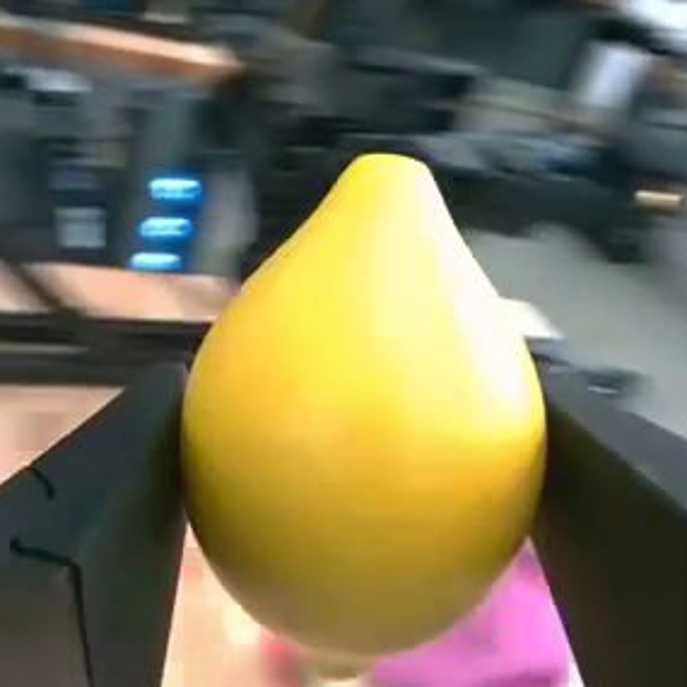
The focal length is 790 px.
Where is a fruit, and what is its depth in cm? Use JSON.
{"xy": [365, 413], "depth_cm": 8.1}
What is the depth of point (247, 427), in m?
0.085
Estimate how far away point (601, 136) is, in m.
4.075
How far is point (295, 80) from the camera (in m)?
0.690
